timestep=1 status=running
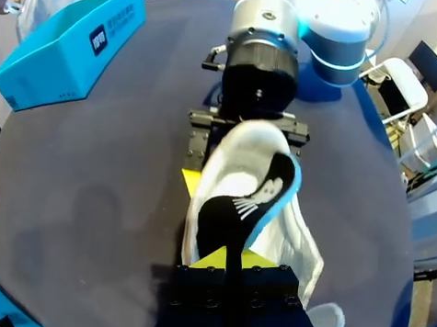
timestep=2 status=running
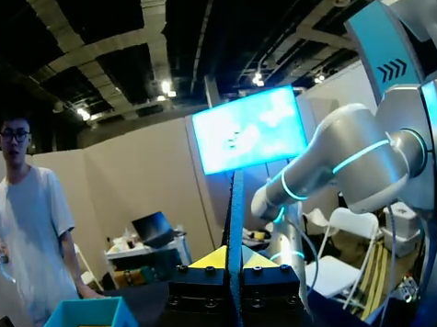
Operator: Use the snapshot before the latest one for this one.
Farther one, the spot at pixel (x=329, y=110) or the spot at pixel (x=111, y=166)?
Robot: The spot at pixel (x=329, y=110)
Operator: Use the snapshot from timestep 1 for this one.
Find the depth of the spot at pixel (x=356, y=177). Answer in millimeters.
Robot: 259 mm
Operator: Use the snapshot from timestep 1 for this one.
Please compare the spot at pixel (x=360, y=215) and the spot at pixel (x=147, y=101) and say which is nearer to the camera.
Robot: The spot at pixel (x=360, y=215)
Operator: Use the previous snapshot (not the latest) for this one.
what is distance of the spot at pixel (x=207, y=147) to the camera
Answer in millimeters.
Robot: 210 mm
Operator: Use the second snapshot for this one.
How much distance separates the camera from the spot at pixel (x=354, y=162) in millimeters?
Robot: 250 mm
